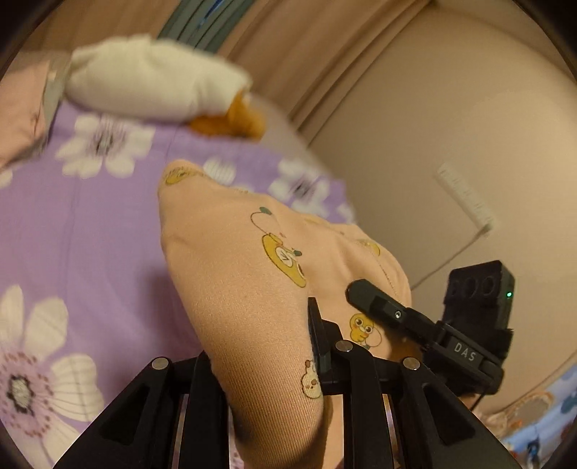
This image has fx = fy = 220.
Report the depth value at point (278, 82). Answer in cm. Just the number.
Answer: 112
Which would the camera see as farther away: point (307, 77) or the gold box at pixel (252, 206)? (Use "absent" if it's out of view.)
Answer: absent
Give me the range from the camera to point (410, 235). Answer in cm. Just the number.
Answer: 103
If I'm looking through this camera, how far away is the peach knit garment at pixel (231, 274)? Answer in cm. Just the number. (Use "absent" if it's out of view.)
Answer: 8
